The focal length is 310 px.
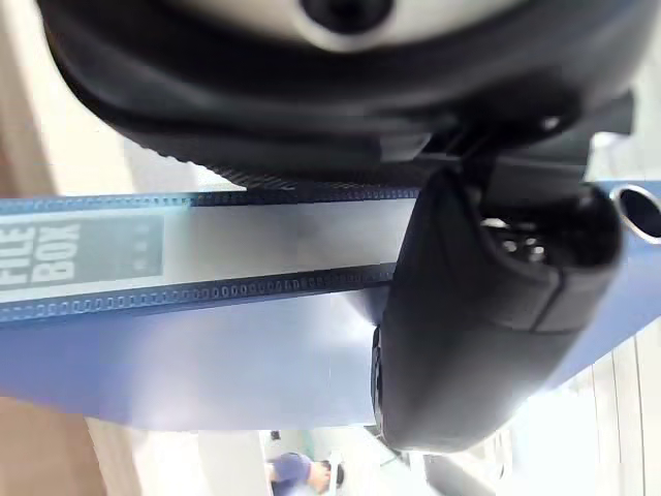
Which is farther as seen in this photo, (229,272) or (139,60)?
(229,272)

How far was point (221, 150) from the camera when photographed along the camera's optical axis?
5.6 cm

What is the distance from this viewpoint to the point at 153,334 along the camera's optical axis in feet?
0.28

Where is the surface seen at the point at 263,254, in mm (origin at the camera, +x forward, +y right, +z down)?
(87, -23, -3)

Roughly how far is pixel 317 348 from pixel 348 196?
0.06 metres

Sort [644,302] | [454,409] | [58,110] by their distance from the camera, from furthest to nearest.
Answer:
[58,110] → [644,302] → [454,409]

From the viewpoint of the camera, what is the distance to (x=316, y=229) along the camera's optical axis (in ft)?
0.30

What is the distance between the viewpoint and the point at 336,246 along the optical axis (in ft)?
0.30

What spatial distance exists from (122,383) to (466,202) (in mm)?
126

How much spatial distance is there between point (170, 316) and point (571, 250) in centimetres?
8.9

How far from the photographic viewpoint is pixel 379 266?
0.09 m

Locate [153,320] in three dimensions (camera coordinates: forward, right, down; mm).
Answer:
(81, -50, 15)

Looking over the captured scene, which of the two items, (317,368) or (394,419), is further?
(317,368)

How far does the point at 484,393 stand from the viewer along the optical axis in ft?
0.21

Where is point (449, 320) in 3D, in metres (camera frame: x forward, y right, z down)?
(0.055, 0.019, 0.010)

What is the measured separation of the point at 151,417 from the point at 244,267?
0.11 m

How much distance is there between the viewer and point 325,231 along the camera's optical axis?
0.306ft

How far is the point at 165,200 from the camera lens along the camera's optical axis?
0.09 metres

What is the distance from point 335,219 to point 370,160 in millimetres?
40

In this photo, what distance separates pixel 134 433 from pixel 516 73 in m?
0.25

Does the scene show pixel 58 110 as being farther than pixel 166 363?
Yes

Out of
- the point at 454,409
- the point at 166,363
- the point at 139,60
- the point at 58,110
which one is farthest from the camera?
the point at 58,110

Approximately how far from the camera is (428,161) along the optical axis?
2.43 inches
